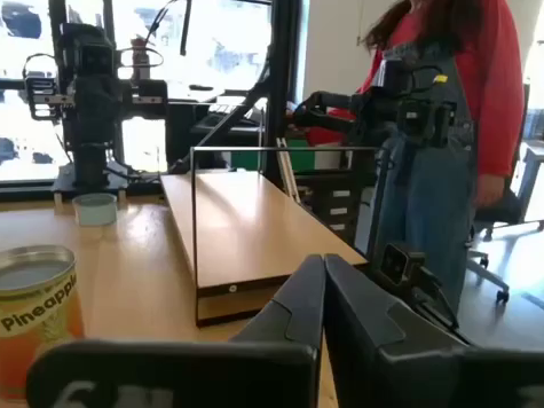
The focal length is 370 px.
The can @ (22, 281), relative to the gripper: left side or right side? left
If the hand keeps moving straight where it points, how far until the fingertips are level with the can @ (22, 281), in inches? 5.2 inches
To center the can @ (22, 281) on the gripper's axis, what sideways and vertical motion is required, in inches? 7.9 inches to the left; 3.4 inches down
